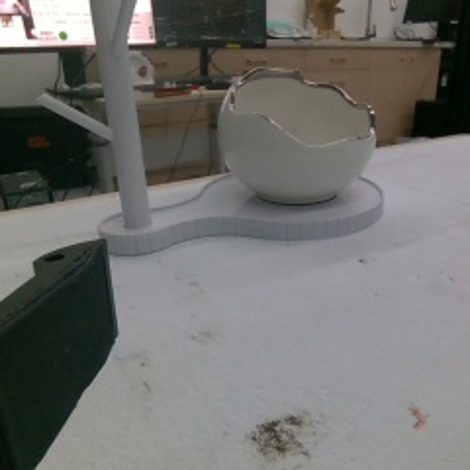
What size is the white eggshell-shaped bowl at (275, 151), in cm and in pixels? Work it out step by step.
True size ≈ 12.6 cm
Edges: (219, 111), (364, 167)
Size in the image = √((364 − 219)² + (167 − 111)²) = 155 px
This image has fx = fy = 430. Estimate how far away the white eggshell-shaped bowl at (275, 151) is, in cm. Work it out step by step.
Depth = focal length × true size / size in the image = 430 × 12.6 / 155 = 35.0 cm
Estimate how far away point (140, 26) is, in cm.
163.0
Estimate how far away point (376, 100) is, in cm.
312.9
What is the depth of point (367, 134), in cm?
36.0
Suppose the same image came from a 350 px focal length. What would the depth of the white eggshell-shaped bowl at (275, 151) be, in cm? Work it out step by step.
Depth = focal length × true size / size in the image = 350 × 12.6 / 155 = 28.5 cm
